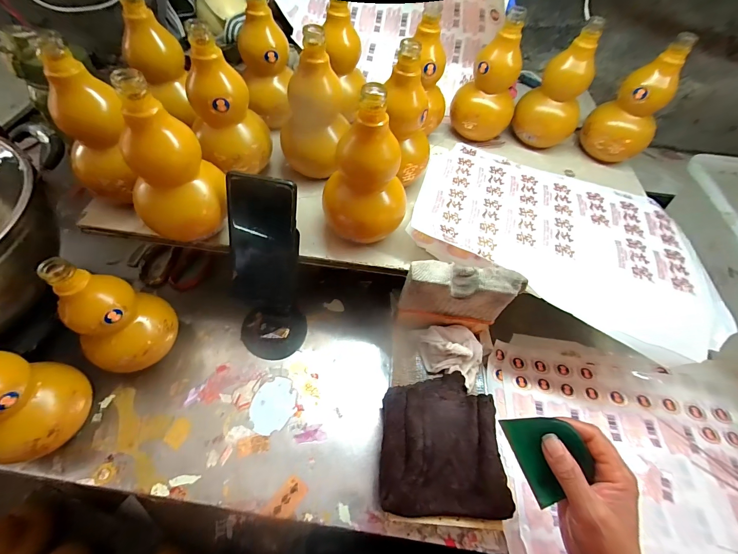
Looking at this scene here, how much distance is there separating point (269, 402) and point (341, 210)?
263mm

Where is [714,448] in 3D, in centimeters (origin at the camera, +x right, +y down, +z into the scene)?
(46.2, 22.9, 43.6)

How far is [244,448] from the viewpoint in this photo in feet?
1.285

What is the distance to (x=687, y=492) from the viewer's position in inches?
15.90

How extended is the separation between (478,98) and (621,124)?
225mm

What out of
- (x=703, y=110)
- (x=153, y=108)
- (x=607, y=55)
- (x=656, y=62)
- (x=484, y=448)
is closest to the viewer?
(x=153, y=108)

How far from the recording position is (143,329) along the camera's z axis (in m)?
0.401

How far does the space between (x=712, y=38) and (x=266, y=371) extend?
0.992m

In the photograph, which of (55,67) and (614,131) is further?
(614,131)

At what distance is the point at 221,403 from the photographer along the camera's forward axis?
0.416 metres

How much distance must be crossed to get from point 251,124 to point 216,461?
42.3 cm

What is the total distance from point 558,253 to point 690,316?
173mm

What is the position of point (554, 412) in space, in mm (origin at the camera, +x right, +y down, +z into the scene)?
(260, 190, 458)

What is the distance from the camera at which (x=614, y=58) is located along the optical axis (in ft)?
2.144

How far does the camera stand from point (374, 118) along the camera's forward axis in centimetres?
30.9

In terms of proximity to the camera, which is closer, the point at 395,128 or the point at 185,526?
the point at 395,128

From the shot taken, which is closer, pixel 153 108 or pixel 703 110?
pixel 153 108

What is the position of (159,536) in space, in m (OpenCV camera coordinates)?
(-0.507, 0.627, 0.790)

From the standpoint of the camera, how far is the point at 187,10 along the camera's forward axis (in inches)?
20.40

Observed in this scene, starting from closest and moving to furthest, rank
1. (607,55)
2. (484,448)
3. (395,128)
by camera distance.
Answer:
(484,448) → (395,128) → (607,55)

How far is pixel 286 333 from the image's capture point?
1.545 feet

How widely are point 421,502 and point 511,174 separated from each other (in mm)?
475

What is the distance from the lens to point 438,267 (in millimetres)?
382
